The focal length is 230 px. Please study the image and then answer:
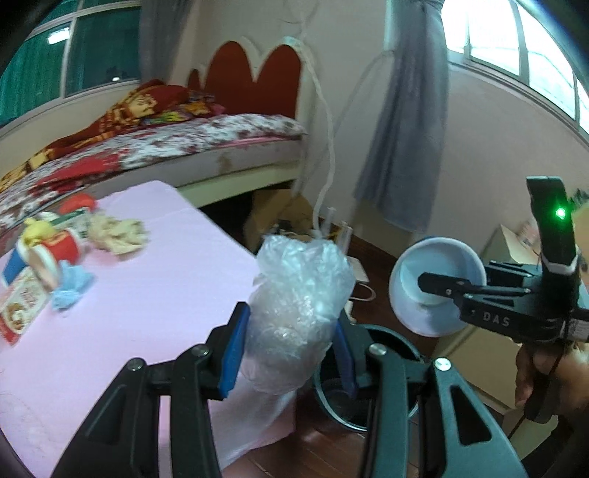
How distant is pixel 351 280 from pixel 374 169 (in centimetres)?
70.9

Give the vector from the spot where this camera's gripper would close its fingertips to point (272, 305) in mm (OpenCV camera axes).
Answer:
(-7, -8, -24)

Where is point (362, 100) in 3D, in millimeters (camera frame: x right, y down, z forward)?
(311, -625, 744)

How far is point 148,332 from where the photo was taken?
0.603 ft

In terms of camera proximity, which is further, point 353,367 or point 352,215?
point 352,215

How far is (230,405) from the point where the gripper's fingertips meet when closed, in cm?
11.6

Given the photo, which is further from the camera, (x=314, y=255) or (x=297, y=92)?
(x=297, y=92)

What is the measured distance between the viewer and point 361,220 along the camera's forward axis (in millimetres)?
1005

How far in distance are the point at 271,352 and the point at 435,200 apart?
884 millimetres

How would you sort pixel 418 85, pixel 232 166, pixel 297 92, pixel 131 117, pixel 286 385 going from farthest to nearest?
1. pixel 131 117
2. pixel 297 92
3. pixel 232 166
4. pixel 418 85
5. pixel 286 385

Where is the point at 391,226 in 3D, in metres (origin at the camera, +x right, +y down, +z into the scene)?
(0.454, -0.106, 0.909)

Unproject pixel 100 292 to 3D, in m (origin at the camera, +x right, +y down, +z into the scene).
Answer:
(-0.236, 0.053, 0.209)

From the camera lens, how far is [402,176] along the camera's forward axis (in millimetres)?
629

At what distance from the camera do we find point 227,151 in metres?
0.717

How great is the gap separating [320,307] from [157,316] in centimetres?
18.4

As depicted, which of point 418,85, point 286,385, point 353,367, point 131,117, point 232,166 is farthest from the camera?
point 131,117

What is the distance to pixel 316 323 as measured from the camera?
0.100 metres

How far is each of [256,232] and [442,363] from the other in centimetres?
95.4

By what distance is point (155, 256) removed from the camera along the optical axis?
10.73 inches

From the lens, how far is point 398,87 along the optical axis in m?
0.519

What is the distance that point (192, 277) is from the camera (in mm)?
250

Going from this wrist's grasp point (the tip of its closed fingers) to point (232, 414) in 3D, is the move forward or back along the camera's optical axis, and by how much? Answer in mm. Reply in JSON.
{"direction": "forward", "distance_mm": 25}

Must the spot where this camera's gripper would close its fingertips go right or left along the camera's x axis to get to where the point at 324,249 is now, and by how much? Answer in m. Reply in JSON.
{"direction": "right", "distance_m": 0.020}

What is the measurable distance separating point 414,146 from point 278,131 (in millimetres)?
546

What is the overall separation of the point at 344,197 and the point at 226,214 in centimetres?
60.0

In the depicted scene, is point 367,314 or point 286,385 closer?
point 286,385

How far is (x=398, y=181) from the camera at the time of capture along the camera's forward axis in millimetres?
646
